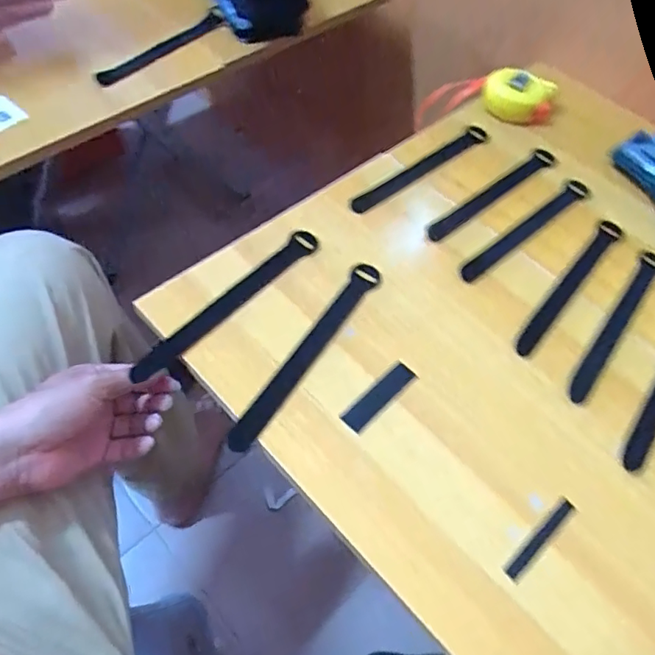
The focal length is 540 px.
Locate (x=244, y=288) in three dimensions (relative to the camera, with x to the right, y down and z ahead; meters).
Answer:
(-0.069, -0.033, 0.451)

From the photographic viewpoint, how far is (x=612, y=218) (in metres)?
0.535

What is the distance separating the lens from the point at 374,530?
0.360m

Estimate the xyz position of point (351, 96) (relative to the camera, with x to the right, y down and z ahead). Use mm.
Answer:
(40, -385, 898)

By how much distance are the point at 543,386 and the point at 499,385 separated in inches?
1.42

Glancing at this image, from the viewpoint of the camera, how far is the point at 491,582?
344mm

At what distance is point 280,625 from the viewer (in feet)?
2.547

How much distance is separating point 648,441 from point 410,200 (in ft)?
0.952

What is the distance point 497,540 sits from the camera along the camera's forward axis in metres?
0.358

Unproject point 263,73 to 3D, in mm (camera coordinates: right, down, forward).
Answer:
(-85, -339, 718)

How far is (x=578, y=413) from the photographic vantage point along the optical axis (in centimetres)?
41.2

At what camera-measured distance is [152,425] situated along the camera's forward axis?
44.5cm

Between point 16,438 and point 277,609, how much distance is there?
1.820 ft

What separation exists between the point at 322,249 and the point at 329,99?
48.8 centimetres

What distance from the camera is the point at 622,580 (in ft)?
1.159

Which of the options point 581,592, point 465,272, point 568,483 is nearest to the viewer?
point 581,592

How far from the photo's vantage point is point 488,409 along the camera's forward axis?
1.344 feet

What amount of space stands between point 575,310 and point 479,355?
0.338ft

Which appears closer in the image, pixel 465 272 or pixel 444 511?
pixel 444 511

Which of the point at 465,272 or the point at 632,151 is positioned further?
the point at 632,151

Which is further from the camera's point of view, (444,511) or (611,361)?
(611,361)

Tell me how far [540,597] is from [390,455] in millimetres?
128

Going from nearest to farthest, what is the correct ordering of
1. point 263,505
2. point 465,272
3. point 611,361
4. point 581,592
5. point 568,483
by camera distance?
point 581,592 → point 568,483 → point 611,361 → point 465,272 → point 263,505
